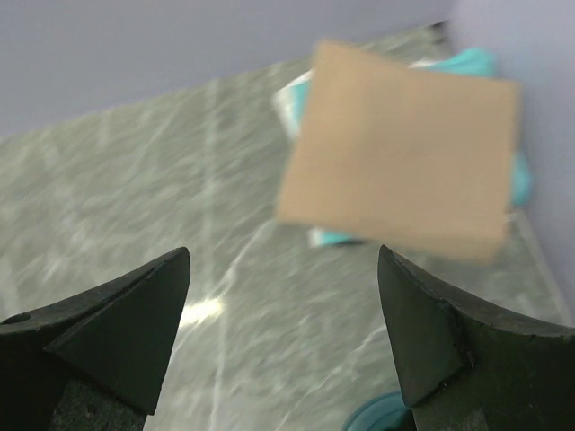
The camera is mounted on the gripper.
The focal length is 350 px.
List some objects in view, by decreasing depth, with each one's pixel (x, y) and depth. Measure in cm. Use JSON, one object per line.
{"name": "teal plastic bag", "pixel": [473, 62], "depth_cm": 41.7}
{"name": "teal round container", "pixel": [385, 412], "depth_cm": 38.7}

